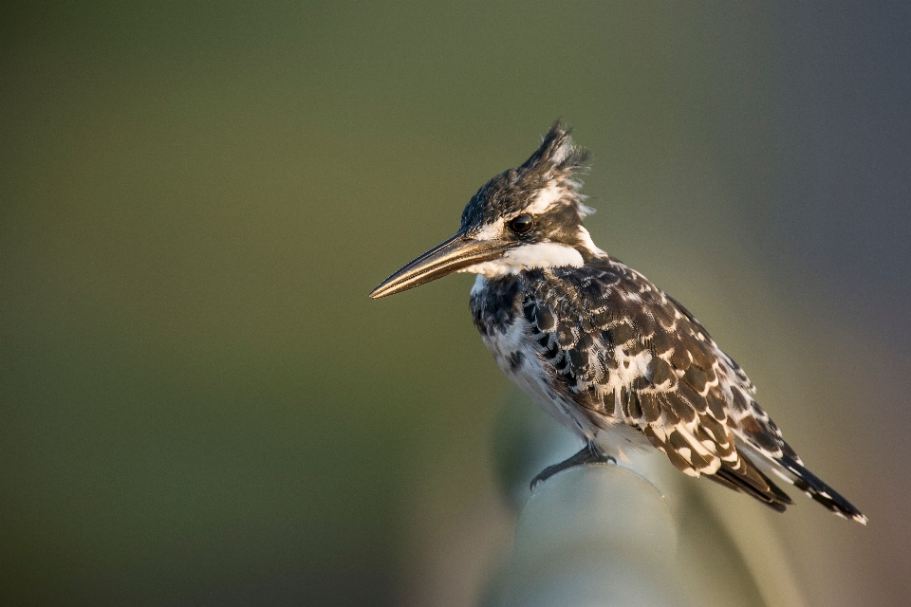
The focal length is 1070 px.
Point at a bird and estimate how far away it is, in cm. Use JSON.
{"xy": [605, 337], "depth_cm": 44.1}
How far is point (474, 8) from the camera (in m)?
0.615
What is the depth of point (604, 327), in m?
0.441
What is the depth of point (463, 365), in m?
0.624
